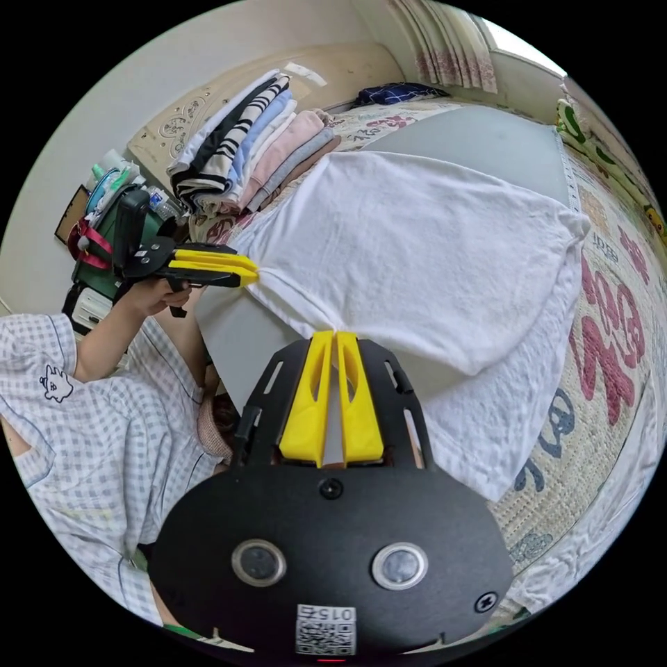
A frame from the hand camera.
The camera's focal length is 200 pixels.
Find the distance between pixel (389, 423) and the camera.
Pixel (389, 423) sits about 6.7 cm away.
Which is nearer in depth, pixel (219, 260) or pixel (353, 182)?
Closer: pixel (219, 260)
Estimate the distance between the camera and pixel (350, 228).
Roughly 23.9 cm from the viewpoint.
